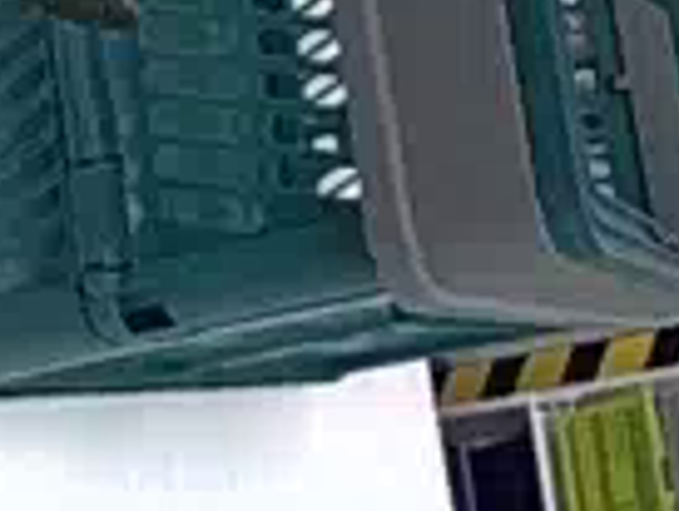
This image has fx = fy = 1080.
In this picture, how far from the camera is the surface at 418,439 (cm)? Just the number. 73
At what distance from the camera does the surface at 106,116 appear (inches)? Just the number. 13
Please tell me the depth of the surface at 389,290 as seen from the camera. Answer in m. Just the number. 0.27
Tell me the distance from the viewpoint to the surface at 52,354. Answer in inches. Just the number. 13
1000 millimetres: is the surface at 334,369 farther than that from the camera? no
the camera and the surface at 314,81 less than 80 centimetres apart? yes
